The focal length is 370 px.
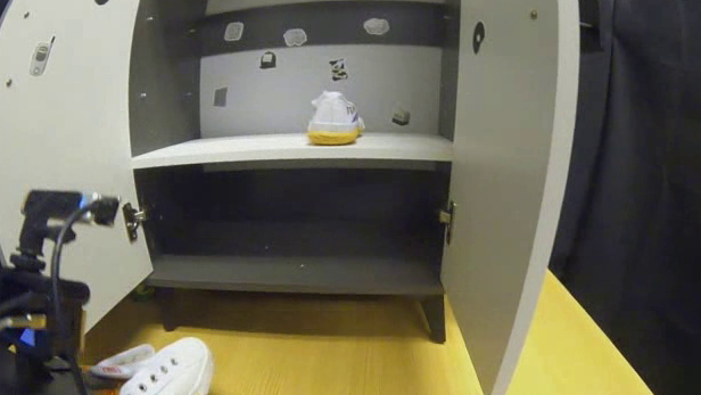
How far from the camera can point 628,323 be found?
726 millimetres

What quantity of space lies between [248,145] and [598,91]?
3.117ft

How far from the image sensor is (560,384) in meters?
0.380

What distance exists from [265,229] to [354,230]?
173 mm

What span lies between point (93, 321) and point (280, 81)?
22.78 inches

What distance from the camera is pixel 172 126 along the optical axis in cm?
60.7

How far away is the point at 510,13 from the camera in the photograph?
0.232m

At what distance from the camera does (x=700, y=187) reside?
555 mm

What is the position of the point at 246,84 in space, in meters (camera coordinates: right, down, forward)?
(-0.217, -0.270, 0.698)

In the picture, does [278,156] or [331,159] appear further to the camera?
[331,159]

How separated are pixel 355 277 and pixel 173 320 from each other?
34.4cm

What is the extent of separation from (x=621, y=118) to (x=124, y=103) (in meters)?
1.149

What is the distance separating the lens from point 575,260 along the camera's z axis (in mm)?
959

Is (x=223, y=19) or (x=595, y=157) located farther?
(x=595, y=157)

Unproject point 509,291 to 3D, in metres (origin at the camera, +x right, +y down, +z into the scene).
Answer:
(0.114, 0.075, 0.234)

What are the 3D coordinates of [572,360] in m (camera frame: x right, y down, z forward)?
(0.342, 0.274, 0.426)

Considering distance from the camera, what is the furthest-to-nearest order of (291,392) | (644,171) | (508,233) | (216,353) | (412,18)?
(644,171), (412,18), (216,353), (291,392), (508,233)

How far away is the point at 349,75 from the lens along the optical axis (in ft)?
2.230

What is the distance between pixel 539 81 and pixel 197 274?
0.510m

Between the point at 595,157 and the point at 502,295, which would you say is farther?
the point at 595,157

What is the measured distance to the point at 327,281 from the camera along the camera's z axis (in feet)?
1.579

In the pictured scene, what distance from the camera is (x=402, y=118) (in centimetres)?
69.5

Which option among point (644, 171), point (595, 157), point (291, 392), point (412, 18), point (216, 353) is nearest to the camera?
point (291, 392)
